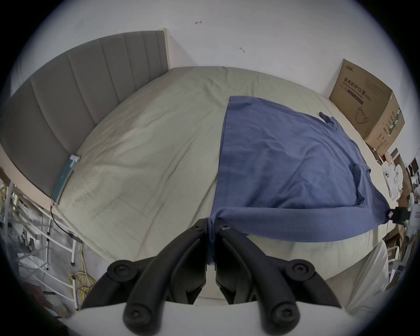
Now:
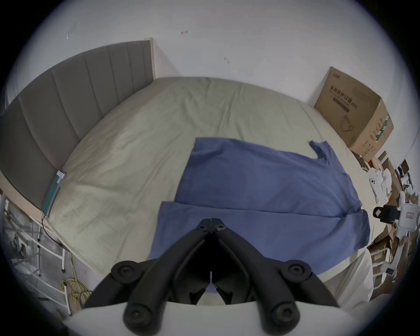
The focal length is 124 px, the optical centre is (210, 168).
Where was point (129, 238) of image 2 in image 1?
[157, 219]
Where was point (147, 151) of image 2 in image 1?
[175, 128]
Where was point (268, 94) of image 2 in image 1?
[285, 83]
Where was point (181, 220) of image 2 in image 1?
[221, 196]
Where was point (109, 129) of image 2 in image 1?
[128, 111]
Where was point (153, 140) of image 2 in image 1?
[180, 119]
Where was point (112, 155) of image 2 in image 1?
[134, 134]
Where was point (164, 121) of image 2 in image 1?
[189, 102]
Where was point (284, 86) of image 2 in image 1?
[300, 77]
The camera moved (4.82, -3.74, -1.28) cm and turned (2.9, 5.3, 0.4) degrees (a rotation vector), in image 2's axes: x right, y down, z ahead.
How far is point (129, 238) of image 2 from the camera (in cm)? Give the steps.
Same point in image 1: (157, 219)
Lens distortion: too large to triangulate
Depth by eye ≈ 16.4 cm
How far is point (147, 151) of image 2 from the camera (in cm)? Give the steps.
Same point in image 1: (175, 128)
Lens distortion: too large to triangulate
Depth by eye ≈ 29.0 cm
